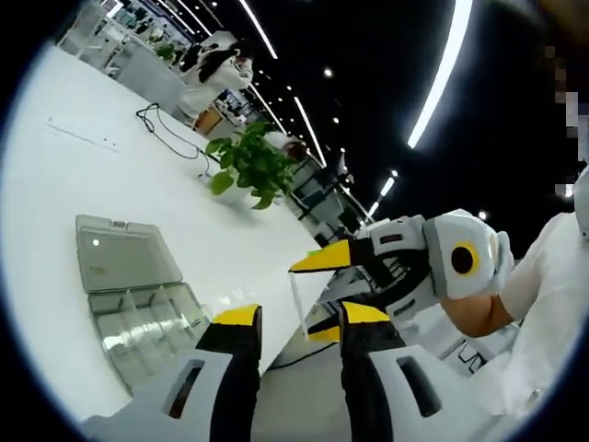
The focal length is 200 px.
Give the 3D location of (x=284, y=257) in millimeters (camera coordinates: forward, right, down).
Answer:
(804, -59, 156)

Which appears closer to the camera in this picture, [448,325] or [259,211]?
[259,211]

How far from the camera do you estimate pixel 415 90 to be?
6.278 feet

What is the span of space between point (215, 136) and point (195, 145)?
3.637 meters

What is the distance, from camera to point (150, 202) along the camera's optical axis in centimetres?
32.4

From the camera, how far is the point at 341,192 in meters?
5.430

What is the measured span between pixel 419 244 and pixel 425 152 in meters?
3.408

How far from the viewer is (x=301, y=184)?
5172 millimetres

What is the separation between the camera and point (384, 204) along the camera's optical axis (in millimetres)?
5033

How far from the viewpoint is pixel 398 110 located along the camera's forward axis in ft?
8.124

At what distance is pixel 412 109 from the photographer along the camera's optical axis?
7.293ft

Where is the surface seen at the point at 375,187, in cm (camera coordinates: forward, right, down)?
(482.9, 205.3, -87.4)

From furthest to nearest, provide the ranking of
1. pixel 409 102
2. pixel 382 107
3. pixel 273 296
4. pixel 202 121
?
1. pixel 202 121
2. pixel 382 107
3. pixel 409 102
4. pixel 273 296

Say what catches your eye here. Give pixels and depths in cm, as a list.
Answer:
- box [148,322]: 16.6 cm

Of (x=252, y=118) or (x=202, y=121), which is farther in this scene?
(x=252, y=118)

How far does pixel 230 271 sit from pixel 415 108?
10.368 ft

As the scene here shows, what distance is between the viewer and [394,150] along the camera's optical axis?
10.789 ft

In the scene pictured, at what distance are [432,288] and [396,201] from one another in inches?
195.74
